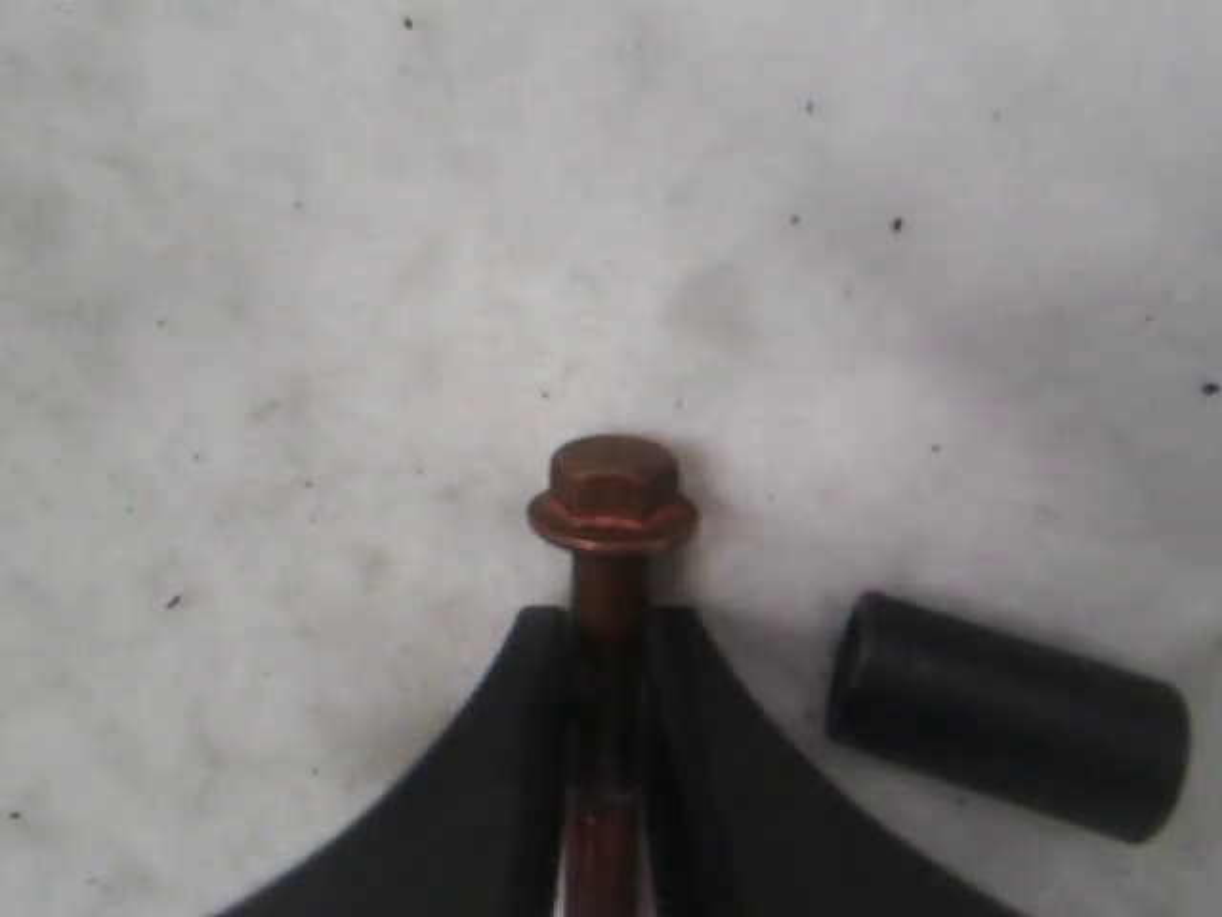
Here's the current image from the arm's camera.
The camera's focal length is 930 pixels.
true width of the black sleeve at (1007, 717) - 0.017m.
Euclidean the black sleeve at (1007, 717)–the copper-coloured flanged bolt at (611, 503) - 0.047m.
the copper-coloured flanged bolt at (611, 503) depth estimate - 0.106m.
